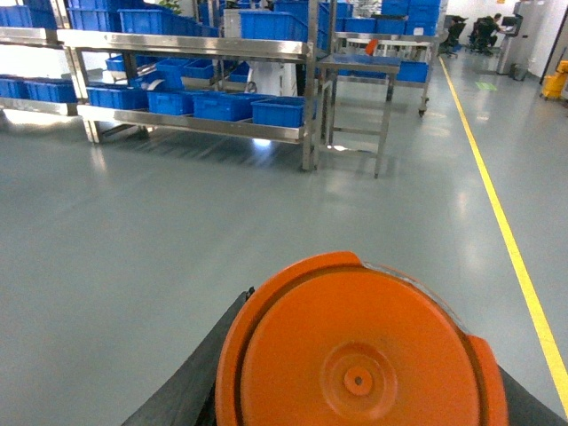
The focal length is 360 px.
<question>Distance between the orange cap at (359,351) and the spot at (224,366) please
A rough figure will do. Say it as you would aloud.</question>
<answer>Three centimetres</answer>
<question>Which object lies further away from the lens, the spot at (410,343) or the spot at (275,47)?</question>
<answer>The spot at (275,47)</answer>
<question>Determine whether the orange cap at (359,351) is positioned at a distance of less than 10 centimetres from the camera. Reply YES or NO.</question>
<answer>YES</answer>
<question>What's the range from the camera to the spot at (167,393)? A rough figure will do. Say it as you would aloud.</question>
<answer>Seven centimetres</answer>
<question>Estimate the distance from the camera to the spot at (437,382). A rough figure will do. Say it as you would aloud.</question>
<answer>Seven centimetres</answer>
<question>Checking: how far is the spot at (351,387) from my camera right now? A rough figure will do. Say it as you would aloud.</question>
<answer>Seven centimetres</answer>
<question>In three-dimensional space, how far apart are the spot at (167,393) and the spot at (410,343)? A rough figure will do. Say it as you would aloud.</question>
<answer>Five centimetres</answer>
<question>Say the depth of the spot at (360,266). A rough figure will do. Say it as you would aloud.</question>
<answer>Seven centimetres</answer>
